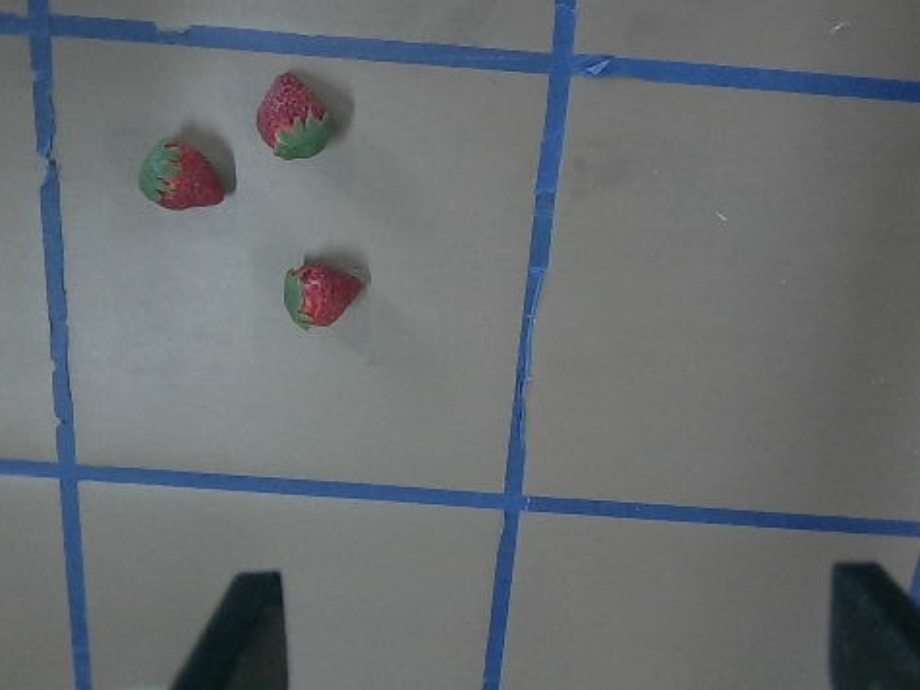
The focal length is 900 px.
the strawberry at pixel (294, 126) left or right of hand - left
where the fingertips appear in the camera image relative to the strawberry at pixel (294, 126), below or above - below
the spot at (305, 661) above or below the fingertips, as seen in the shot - below
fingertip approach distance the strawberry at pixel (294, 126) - 0.251 m
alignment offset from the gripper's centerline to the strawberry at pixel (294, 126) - left by 0.099 m and up by 0.094 m
